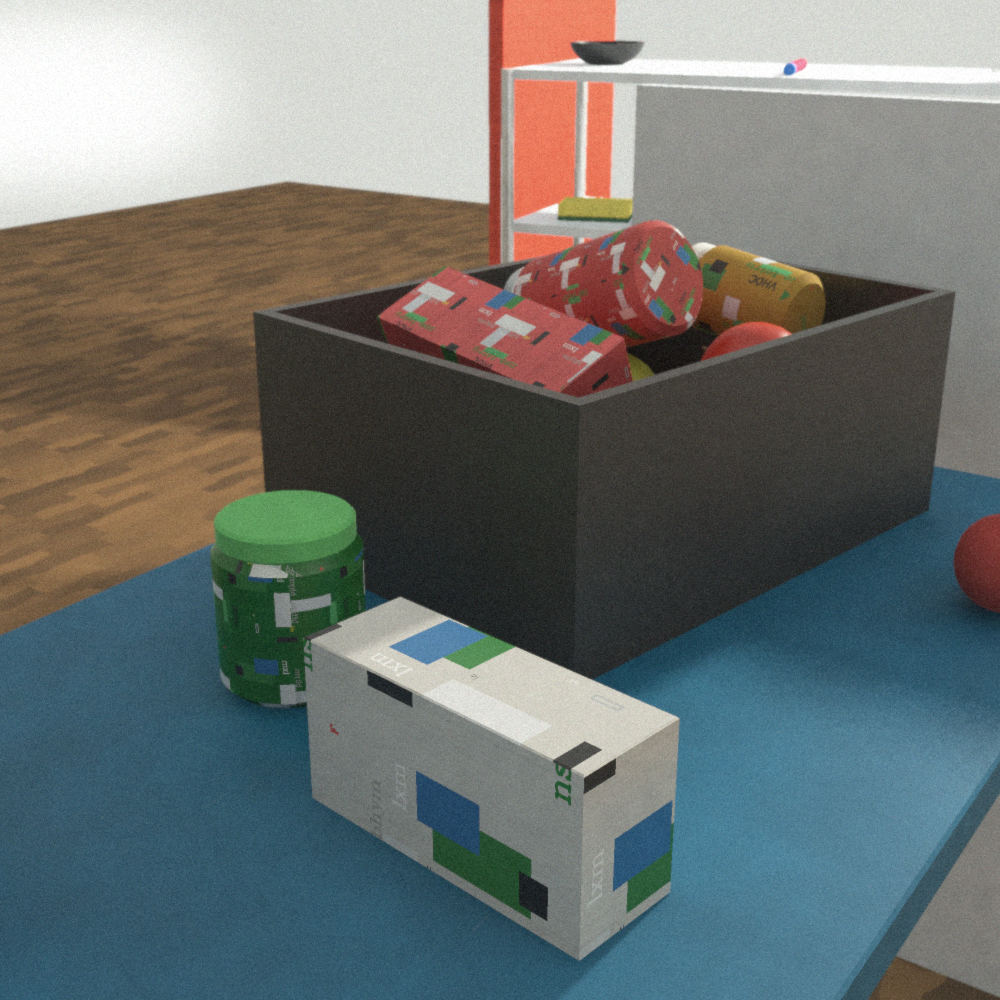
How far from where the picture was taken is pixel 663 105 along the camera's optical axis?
133.9 cm

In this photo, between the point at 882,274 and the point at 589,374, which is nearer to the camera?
the point at 589,374

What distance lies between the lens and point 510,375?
844 mm

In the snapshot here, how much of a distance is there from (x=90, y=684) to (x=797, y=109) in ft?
2.77

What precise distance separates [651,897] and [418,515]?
32.0 cm

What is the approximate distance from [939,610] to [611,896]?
39.9 cm

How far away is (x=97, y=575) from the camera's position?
7.923ft

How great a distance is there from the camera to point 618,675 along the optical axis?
79.3 cm

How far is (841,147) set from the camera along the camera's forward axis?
4.097 feet

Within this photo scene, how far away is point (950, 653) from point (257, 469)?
2.27m

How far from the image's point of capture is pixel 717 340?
3.132 feet

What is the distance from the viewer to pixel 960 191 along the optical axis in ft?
3.93

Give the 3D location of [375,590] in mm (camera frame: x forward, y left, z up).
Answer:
(896, 82, -60)

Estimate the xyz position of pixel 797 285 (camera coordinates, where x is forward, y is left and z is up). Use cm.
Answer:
(98.3, -21.6, 15.6)

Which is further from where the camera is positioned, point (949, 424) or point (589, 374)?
point (949, 424)

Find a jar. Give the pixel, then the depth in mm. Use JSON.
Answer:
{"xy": [620, 282], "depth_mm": 927}

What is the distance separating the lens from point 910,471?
3.283 ft

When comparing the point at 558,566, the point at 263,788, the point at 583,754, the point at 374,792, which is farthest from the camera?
the point at 558,566
